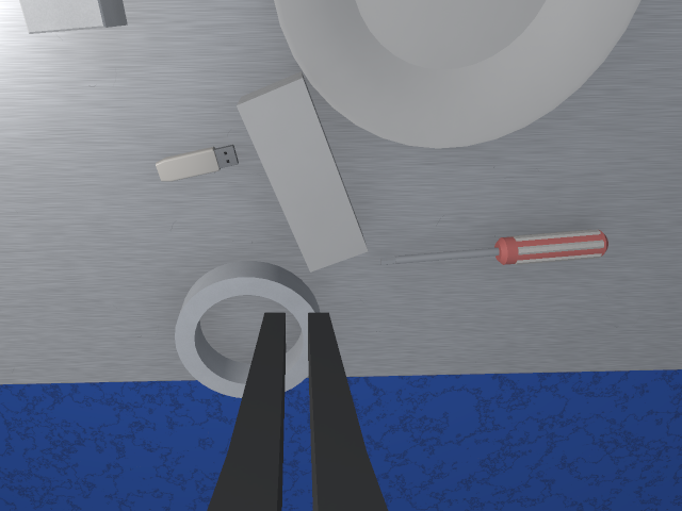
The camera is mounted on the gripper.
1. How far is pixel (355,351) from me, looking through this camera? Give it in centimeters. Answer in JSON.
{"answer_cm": 39.2}
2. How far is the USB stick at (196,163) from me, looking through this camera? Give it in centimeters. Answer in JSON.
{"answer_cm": 30.9}
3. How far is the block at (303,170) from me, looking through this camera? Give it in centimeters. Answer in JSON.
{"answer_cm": 29.4}
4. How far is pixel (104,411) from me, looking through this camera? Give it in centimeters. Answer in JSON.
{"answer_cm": 134.8}
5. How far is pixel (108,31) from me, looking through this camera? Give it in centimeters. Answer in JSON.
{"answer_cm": 27.9}
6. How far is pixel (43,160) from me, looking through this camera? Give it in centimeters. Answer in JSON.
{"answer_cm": 30.6}
